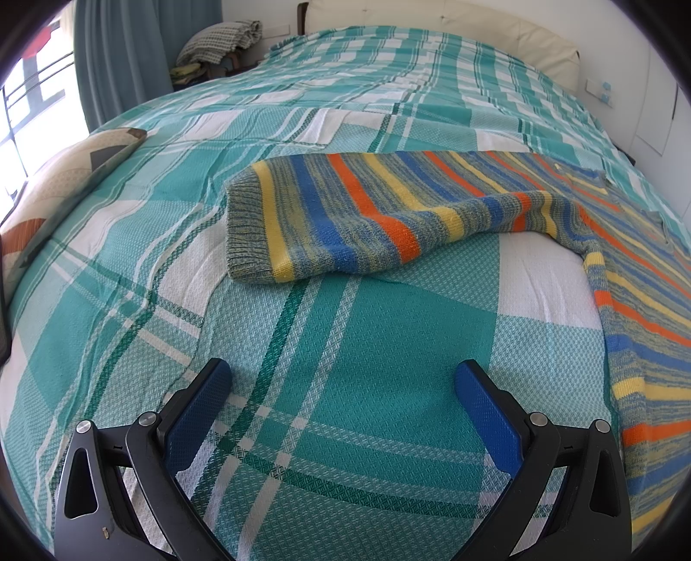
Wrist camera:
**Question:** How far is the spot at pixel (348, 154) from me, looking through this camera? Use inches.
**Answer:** It's roughly 6.9in from the lens.

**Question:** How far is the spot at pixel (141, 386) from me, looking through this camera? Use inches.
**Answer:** It's roughly 3.3in from the lens.

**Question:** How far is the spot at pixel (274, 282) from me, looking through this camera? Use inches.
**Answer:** It's roughly 4.4in from the lens.

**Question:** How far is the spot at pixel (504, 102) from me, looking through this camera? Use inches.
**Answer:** It's roughly 20.1in from the lens.

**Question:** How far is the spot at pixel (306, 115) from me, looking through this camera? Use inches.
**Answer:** It's roughly 9.0in from the lens.

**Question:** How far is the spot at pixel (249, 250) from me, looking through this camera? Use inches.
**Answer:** It's roughly 4.6in from the lens.

